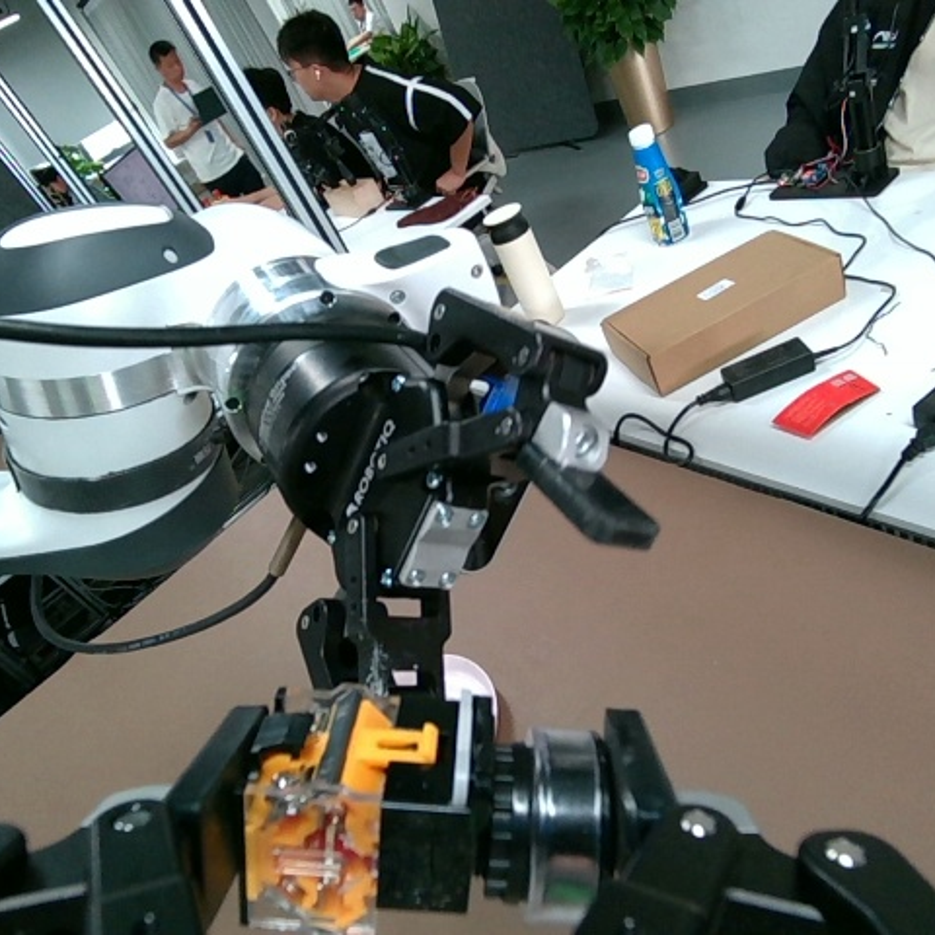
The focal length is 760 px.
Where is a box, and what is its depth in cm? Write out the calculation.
Pixel: (774, 281)
Edges: (624, 361), (830, 251)
Size in pixels = √((830 − 624)² + (361 − 251)²) = 234 px
True size ≈ 31.4 cm
Depth = focal length × true size / size in pixels = 760 × 31.4 / 234 = 102.0 cm
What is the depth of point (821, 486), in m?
0.809
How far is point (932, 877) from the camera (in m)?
0.497
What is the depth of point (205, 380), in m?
0.329
